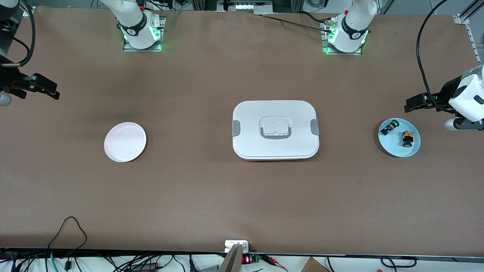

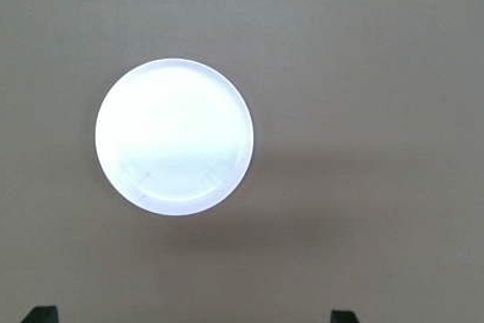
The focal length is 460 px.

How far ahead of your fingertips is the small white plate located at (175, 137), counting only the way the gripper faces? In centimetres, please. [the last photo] 39.5 centimetres
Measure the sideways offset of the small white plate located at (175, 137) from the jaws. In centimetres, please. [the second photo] left: 5.0 centimetres
